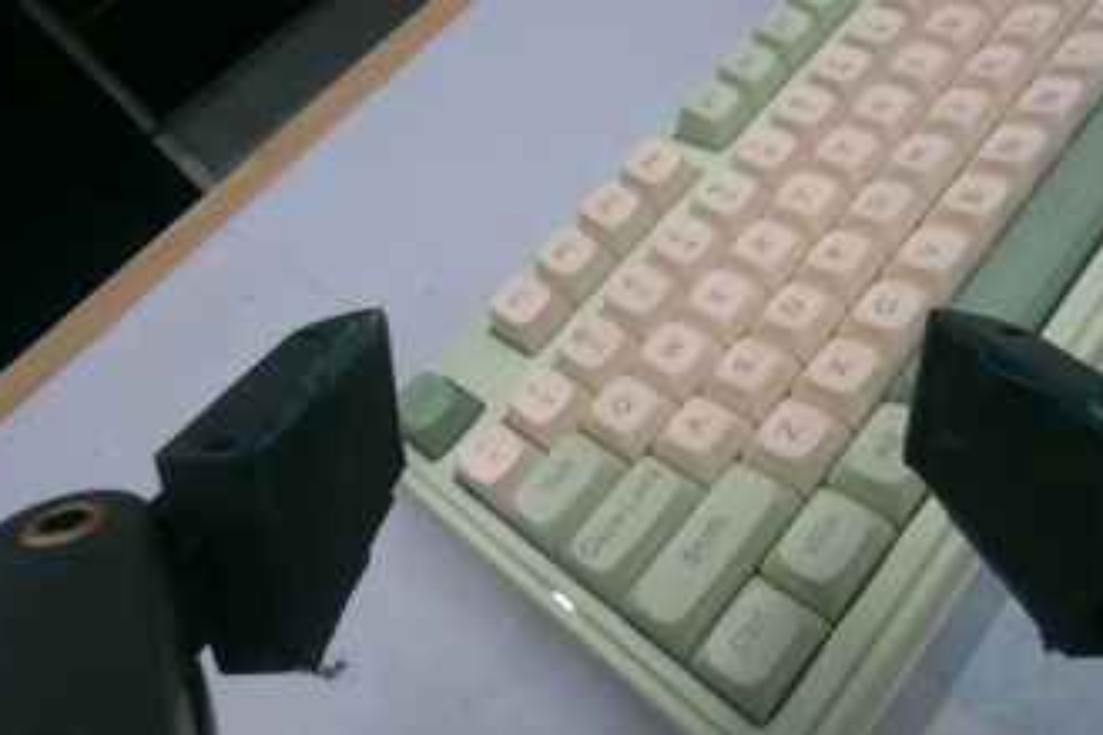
The distance of the keyboard at (x=920, y=159) from the Ctrl key at (x=756, y=649) is about 13.0 centimetres.
Measured from the camera, the closer of the spacebar at (x=1037, y=260) and the keyboard at (x=920, y=159) is the spacebar.
The breadth of the Ctrl key at (x=756, y=649) is about 1.7 centimetres.
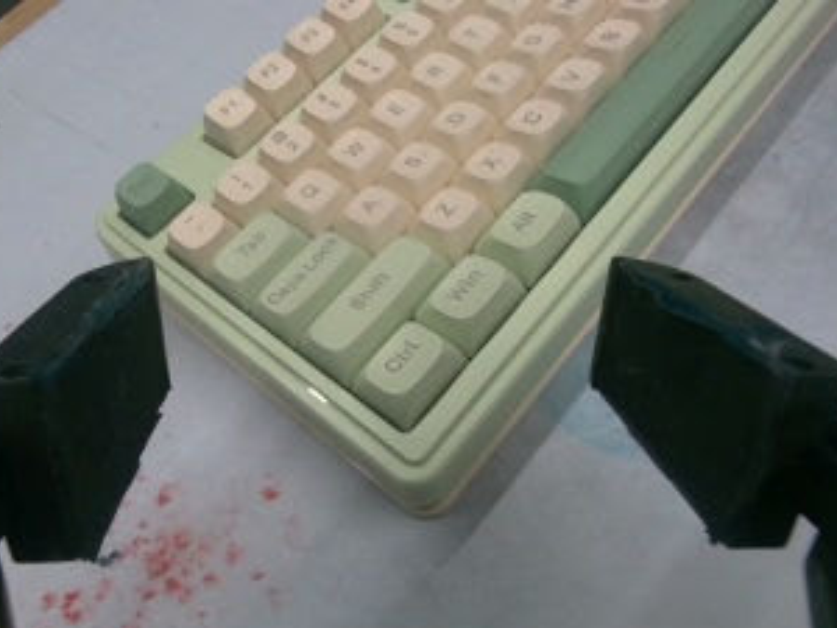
The distance of the Ctrl key at (x=411, y=369) from the keyboard at (x=461, y=146) is about 7.1 centimetres.
